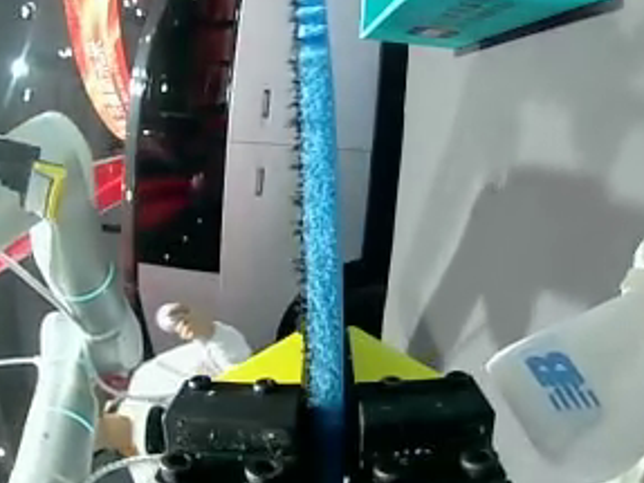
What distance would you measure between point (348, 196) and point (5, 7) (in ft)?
16.691

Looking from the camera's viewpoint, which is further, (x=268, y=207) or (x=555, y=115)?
(x=268, y=207)

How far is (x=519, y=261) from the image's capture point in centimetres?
44.8

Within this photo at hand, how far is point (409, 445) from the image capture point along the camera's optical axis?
0.234 feet

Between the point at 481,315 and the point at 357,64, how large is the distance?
2.203 m

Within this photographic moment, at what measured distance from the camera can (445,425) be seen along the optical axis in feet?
0.238

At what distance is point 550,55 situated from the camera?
37.4 cm

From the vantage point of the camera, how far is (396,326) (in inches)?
35.64

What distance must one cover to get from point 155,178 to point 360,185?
1.162 m

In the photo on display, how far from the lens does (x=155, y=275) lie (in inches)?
106.62

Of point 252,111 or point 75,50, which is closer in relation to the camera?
point 252,111

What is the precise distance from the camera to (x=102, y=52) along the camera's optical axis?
5.224 meters

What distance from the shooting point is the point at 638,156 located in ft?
0.888

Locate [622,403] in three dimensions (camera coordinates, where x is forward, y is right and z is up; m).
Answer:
(0.124, 0.094, -0.056)

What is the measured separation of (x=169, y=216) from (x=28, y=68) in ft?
14.153

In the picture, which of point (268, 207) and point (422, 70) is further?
point (268, 207)

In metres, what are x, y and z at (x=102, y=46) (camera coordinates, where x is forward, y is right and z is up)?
(5.218, -2.833, 2.382)

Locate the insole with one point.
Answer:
[313, 138]
